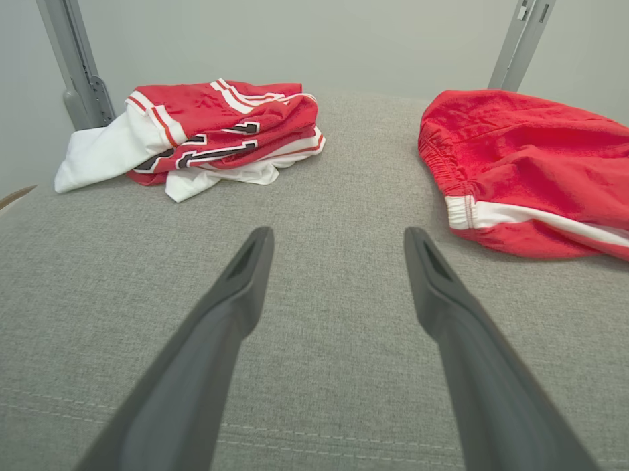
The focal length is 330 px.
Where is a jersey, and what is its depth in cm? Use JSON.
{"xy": [214, 126], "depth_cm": 26.3}
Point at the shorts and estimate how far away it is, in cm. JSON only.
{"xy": [569, 170], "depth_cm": 24.3}
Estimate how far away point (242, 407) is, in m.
0.173
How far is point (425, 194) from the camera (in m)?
0.288
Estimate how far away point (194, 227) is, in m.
0.241
